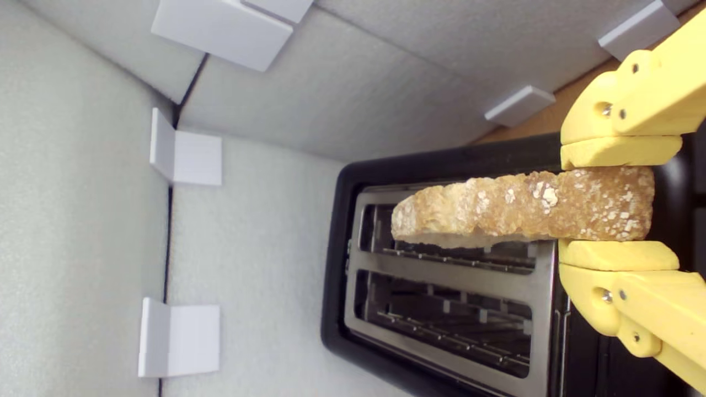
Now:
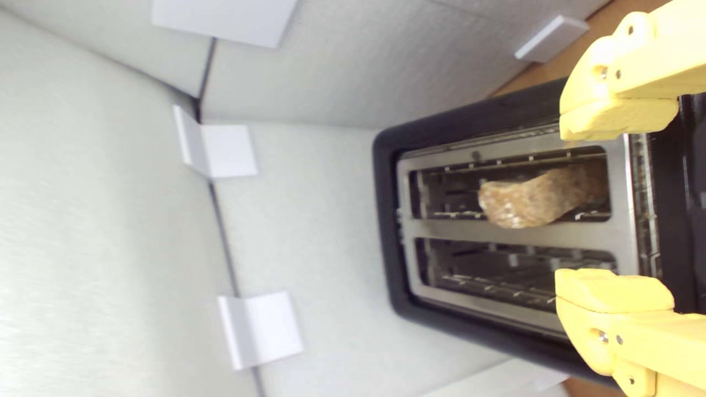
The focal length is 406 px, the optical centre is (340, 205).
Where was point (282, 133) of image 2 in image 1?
[255, 151]
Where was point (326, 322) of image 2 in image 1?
[264, 344]
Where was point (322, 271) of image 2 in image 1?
[269, 292]
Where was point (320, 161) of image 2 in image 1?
[287, 184]
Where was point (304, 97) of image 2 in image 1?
[281, 121]
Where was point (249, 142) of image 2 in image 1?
[220, 154]
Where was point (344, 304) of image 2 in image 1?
[285, 328]
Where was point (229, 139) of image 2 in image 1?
[200, 148]
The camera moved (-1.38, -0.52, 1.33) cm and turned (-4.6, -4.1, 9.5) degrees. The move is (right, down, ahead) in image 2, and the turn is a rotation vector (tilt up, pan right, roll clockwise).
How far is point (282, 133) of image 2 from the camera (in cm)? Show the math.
In image 1: (255, 151)
Lens distortion: small
With the camera's turn undone = (255, 151) rotated by (4.6, 4.1, -9.5) degrees = (274, 131)
Shift in x = 274 - 282 = -8 px, too small to triangulate
Depth by eye ≈ 52.6 cm
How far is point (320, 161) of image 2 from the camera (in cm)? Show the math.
In image 1: (287, 184)
Lens distortion: small
With the camera's turn undone = (287, 184) rotated by (4.6, 4.1, -9.5) degrees = (311, 158)
Shift in x = 311 - 320 = -9 px, too small to triangulate
Depth by eye ≈ 55.0 cm
